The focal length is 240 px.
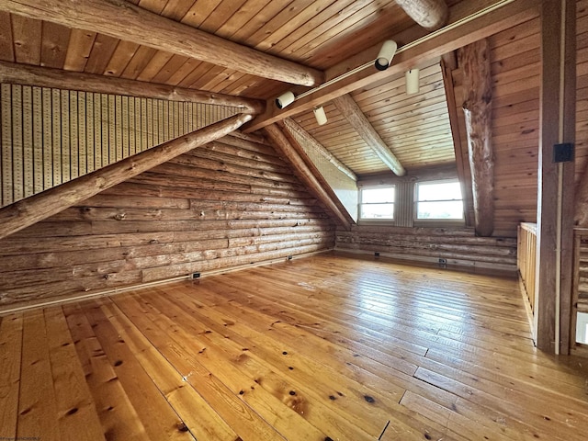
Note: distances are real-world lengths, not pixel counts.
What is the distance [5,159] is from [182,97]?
1.67 metres

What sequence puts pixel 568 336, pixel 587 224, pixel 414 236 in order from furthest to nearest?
pixel 414 236 → pixel 587 224 → pixel 568 336

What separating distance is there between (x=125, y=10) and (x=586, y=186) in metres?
5.24

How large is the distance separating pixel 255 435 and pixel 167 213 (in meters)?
3.29

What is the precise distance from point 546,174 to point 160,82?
3727 millimetres

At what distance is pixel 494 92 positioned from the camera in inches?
107

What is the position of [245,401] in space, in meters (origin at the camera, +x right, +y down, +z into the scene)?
(-0.27, 1.01, 1.32)

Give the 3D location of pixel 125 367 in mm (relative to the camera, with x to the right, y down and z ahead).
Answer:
(-1150, 1000, 1605)

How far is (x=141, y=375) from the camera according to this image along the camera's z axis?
4.99 feet

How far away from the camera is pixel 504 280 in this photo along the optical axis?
3.84m

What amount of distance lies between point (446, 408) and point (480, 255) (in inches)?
185

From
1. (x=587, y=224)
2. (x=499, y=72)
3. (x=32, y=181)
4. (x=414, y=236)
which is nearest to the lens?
(x=32, y=181)

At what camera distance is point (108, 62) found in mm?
2172

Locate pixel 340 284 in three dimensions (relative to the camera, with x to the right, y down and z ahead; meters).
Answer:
(0.71, 0.98, 3.62)

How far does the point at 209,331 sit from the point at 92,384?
2.77 ft

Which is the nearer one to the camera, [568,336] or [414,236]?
[568,336]

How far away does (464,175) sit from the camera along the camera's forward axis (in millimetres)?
3992

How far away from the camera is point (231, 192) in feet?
14.7

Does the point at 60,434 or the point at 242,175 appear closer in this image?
the point at 60,434

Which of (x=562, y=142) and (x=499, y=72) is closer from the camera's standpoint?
(x=562, y=142)

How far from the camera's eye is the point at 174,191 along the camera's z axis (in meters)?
3.68

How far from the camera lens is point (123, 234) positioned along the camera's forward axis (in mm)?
3232

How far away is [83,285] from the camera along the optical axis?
2926 millimetres
